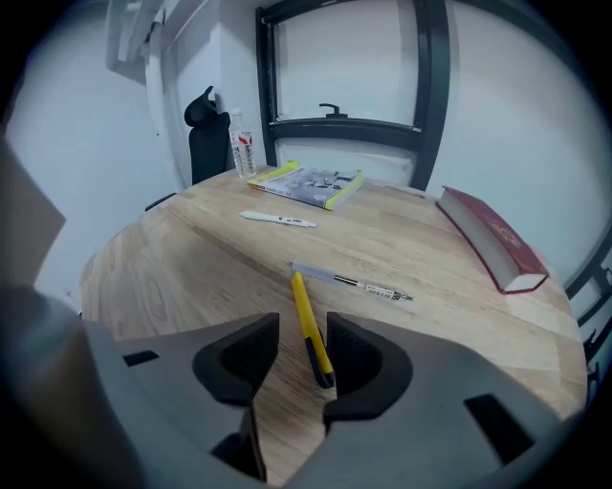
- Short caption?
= Gripper over a wooden table with stationery and books
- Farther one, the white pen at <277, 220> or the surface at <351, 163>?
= surface at <351, 163>
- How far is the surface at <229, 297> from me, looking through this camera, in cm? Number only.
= 13.8
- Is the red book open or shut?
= Shut
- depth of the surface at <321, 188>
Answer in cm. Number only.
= 31.0
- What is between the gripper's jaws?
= A slim yellow and black tool
